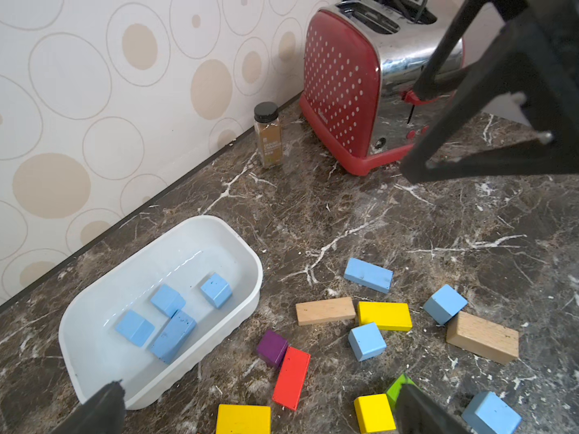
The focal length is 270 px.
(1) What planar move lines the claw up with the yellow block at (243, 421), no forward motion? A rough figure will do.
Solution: 2 cm to the left, then 21 cm down
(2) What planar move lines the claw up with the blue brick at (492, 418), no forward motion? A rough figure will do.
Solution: 23 cm to the right, then 17 cm down
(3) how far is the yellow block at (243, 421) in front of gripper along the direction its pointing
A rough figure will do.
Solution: approx. 12 cm
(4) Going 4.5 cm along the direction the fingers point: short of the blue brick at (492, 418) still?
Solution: yes
